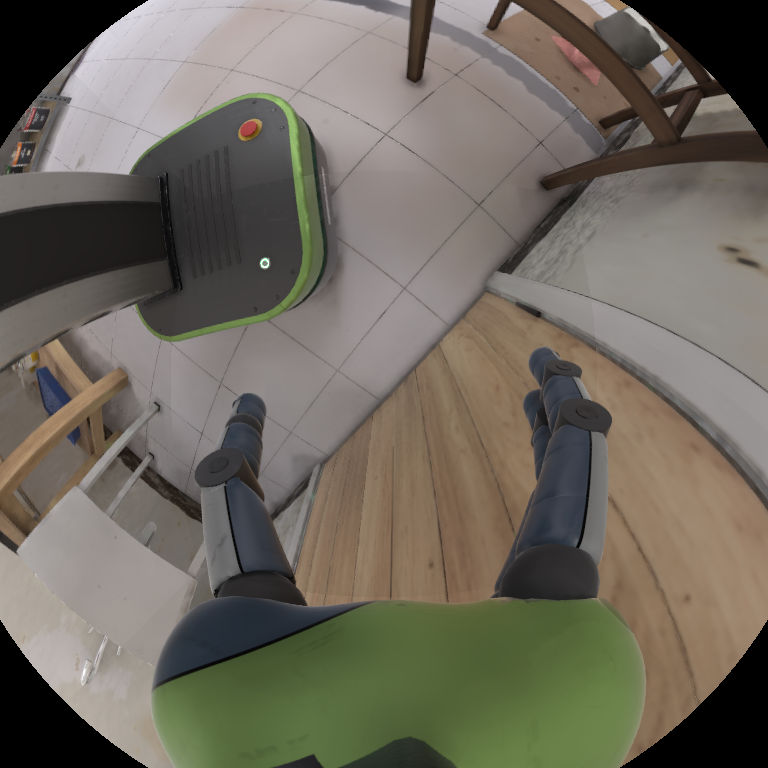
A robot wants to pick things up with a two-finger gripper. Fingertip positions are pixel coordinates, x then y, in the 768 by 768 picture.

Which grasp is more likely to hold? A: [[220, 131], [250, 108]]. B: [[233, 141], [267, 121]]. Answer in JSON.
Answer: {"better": "B", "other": "misses"}

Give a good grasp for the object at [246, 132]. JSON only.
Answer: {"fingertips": [[237, 137], [260, 122]]}

